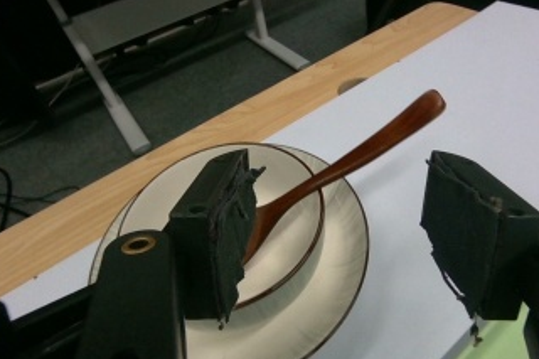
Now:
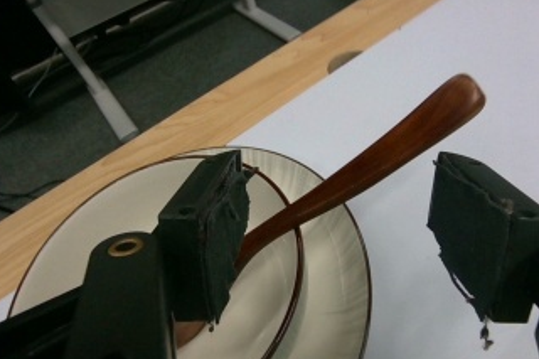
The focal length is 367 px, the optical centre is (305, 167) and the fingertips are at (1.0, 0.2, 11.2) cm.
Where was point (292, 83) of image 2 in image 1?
[307, 101]
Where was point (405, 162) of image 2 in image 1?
[395, 144]
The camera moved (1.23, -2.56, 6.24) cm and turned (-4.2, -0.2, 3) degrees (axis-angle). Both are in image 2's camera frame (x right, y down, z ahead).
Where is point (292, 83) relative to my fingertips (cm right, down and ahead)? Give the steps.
Match in image 1: (307, 101)
Lens distortion: small, but there's too little parallax to triangulate reliably
Depth ≈ 35.0 cm
Right of the camera = (x - centre x) * depth / focal length = (292 - 305) * 35.0 / 367 = -1.2 cm
Down from the camera = (y - centre y) * depth / focal length = (83 - 167) * 35.0 / 367 = -8.0 cm
Offset = (right, down, depth) - fingertips = (-1.2, -8.0, 35.0) - (1.0, 0.2, 11.2) = (-2.2, -8.2, 23.8) cm
Between the fingers? no
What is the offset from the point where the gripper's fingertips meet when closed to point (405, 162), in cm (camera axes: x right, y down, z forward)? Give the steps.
Match in image 1: (395, 144)
Lens distortion: small
Corrected for the turn = (395, 144) rotated by (4.2, 0.2, -3) degrees = (395, 112)
Parallax in y = 112 - 162 = -50 px
Pixels from centre = 112 - 167 = -55 px
Depth = (focal length * move down - pixels from centre * move ahead) / parallax = (367 * (-2.56) - (-55) * 6.24) / (-50) = (-939.52 - (-343.2)) / (-50) = -596.32 / (-50) = 11.9 cm
Right of the camera = (x - centre x) * depth / focal length = (405 - 305) * 11.9 / 367 = 3.2 cm
Down from the camera = (y - centre y) * depth / focal length = (162 - 167) * 11.9 / 367 = -0.2 cm
Offset = (right, down, depth) - fingertips = (3.2, -0.2, 11.9) - (1.0, 0.2, 11.2) = (2.2, -0.4, 0.7) cm
Between the fingers? maybe
